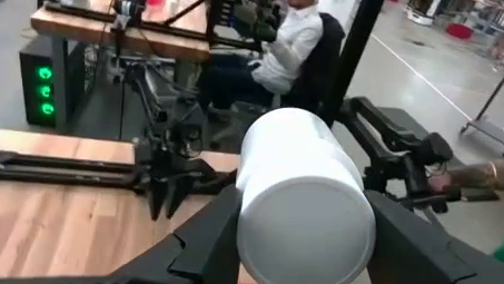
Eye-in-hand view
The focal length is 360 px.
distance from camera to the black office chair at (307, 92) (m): 1.978
